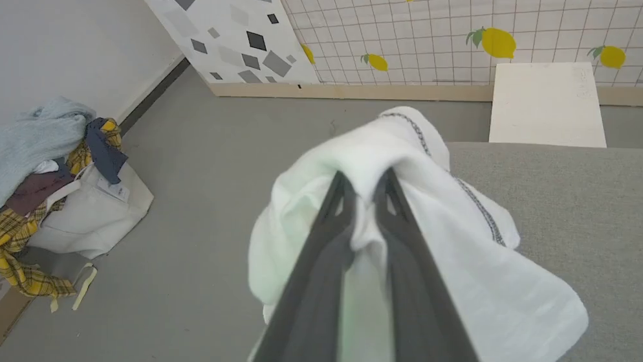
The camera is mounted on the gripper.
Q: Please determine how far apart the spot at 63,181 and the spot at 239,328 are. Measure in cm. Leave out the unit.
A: 61.3
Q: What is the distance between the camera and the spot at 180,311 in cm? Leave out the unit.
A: 87.7
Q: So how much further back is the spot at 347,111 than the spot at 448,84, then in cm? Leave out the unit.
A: 18.7
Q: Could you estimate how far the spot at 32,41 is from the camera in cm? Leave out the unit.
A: 113.4
